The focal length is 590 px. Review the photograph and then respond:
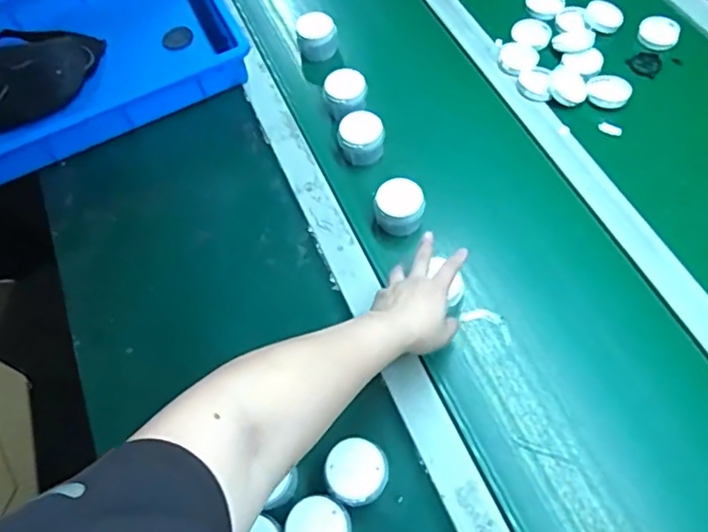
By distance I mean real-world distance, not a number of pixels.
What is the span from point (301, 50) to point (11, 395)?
0.739 metres

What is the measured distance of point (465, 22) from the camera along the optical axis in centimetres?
99.6

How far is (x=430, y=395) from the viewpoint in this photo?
27.72 inches

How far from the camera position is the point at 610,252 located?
74.3 cm

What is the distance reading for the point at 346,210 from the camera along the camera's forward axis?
83.6 cm

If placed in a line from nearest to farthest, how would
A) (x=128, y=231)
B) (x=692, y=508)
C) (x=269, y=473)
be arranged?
(x=269, y=473)
(x=692, y=508)
(x=128, y=231)

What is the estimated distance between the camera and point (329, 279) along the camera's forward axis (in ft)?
2.554

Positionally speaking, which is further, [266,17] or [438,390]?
[266,17]

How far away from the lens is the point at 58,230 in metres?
0.869

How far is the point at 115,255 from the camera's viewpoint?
2.810ft

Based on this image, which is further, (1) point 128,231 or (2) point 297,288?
(1) point 128,231

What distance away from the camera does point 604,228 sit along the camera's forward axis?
771mm

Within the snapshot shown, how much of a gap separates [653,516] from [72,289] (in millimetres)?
772

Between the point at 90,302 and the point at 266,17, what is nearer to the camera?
the point at 90,302

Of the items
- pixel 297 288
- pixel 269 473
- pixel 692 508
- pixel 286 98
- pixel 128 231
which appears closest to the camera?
pixel 269 473

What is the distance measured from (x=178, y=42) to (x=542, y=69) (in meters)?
0.621

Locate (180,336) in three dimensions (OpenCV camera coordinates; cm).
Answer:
(-23.0, 9.4, 78.5)

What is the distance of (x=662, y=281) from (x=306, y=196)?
1.608ft

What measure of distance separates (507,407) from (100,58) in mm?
880

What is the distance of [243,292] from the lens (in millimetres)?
800

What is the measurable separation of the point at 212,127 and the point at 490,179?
1.441 feet

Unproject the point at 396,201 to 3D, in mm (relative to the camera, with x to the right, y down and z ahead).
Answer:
(56, -86, 777)

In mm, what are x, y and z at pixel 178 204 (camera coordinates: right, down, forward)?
(-261, -92, 881)
